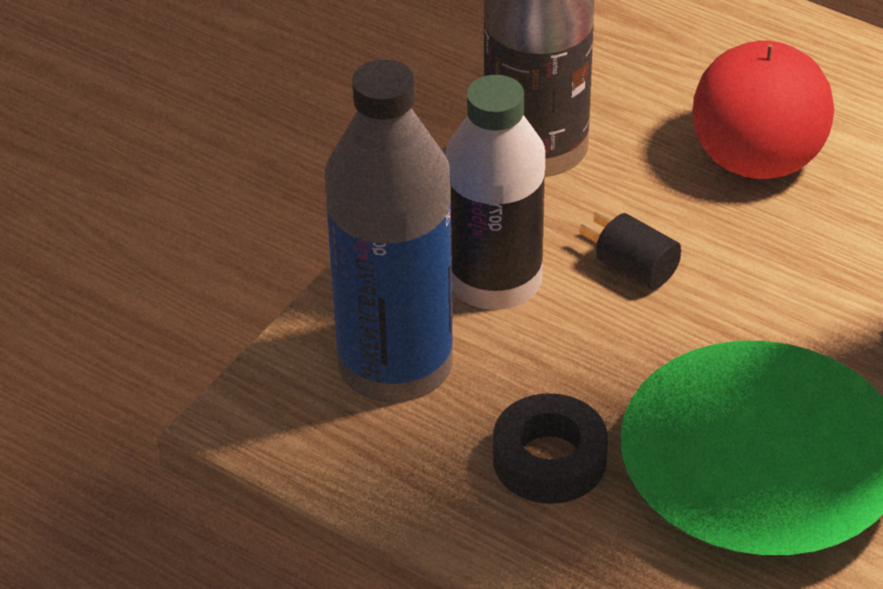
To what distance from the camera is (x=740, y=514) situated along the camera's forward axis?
3.772 feet

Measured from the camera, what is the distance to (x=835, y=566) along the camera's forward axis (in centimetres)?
113.1

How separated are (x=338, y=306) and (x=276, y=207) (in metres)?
1.524

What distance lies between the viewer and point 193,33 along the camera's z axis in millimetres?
2934

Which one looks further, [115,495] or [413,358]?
[115,495]

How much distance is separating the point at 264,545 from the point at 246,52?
0.809m

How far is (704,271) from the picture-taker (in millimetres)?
1280

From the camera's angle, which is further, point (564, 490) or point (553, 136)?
point (553, 136)

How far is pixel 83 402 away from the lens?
8.139ft

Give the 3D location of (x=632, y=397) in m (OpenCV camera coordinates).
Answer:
(0.101, 0.054, 1.185)

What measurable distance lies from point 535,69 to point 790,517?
0.990 feet

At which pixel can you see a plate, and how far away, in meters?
[758,447], 1.181 meters

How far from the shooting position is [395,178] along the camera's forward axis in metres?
1.109

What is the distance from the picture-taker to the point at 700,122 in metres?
1.308

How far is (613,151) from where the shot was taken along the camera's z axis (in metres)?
1.353

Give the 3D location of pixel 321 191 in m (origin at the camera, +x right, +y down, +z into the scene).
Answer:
(-0.145, -0.124, 2.716)

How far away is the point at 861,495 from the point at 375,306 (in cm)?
26.6
